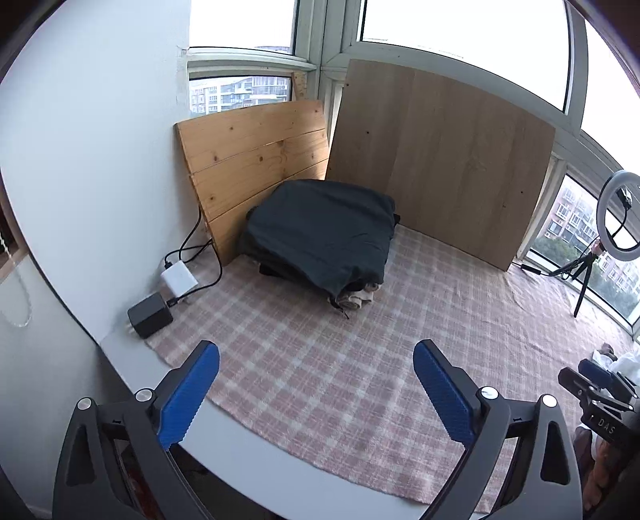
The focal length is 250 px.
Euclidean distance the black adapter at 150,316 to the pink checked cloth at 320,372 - 0.26m
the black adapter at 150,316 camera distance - 0.30m
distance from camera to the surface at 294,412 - 0.26m
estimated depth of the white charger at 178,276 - 0.36m
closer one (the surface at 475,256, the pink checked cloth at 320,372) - the pink checked cloth at 320,372
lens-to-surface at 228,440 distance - 0.22m
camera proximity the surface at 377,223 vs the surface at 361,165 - the surface at 377,223
